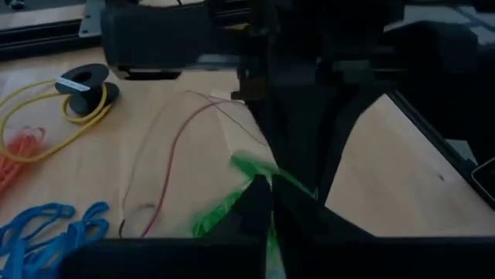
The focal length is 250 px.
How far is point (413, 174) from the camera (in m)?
0.29
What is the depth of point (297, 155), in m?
0.13
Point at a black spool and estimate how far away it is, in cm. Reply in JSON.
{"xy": [88, 74], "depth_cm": 34.0}
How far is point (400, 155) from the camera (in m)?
0.30
